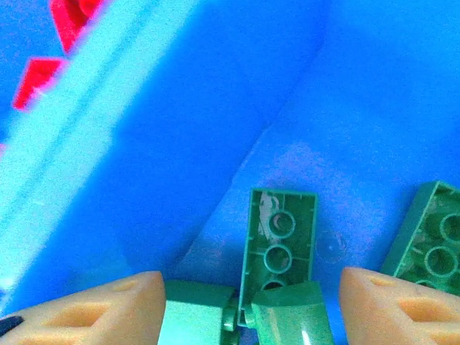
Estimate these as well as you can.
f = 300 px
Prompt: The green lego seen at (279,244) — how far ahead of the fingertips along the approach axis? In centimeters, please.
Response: About 4.1 centimeters.

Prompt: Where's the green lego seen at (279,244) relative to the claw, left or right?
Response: Right.

